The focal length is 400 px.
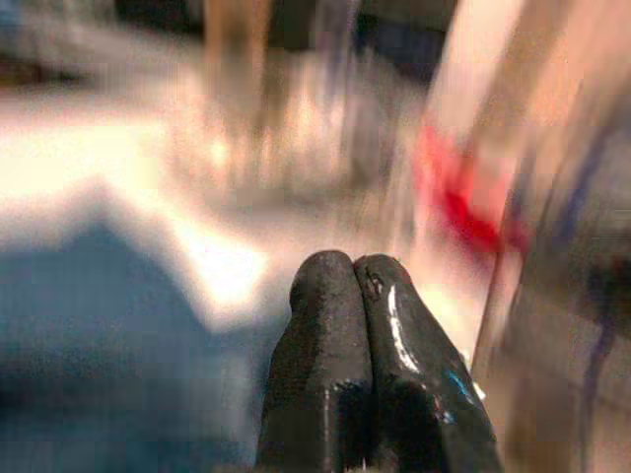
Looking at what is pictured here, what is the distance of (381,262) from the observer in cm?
8.3

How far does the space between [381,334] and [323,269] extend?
0.066ft

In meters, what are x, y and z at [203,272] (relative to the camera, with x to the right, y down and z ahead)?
(-0.089, 0.027, 0.311)

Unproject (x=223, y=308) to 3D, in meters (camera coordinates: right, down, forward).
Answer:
(-0.065, 0.048, 0.275)

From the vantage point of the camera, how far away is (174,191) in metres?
0.411

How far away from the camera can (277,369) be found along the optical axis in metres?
0.065

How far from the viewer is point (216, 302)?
28.1cm

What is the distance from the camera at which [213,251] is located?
34.0 cm

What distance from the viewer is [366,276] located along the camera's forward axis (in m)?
0.080

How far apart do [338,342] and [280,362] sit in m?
0.011

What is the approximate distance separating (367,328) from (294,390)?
0.019 m

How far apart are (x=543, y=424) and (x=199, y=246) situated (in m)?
0.861

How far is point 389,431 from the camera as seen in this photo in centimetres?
5.9

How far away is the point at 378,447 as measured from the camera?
61 mm

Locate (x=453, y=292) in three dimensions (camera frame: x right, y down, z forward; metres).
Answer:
(0.119, 0.047, 0.351)

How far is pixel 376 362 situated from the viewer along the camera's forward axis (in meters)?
0.062

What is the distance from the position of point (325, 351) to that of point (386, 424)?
0.046 feet
